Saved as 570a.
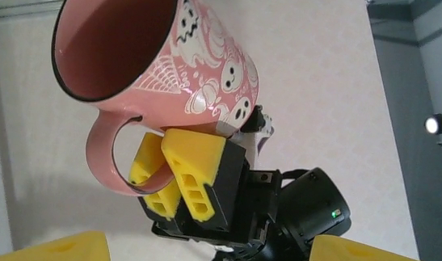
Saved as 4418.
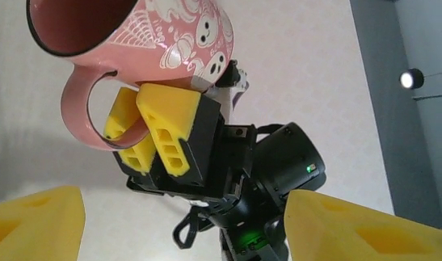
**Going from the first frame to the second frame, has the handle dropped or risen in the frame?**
Risen

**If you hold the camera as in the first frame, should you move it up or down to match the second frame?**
Down

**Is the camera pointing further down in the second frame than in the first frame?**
Yes

